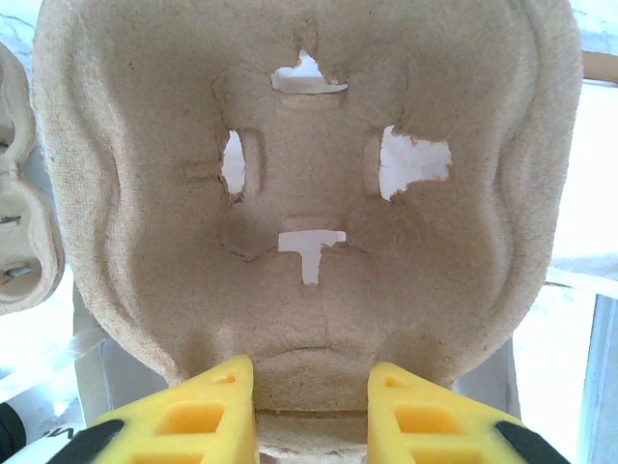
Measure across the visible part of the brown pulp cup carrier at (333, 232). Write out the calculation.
True size ≈ 10.3 cm
Endpoints: (63, 232), (554, 232)
Size in pixels = 554 − 63 = 491 px
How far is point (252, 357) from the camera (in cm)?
8.9
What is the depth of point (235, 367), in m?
0.09
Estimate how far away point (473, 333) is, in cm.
8.6
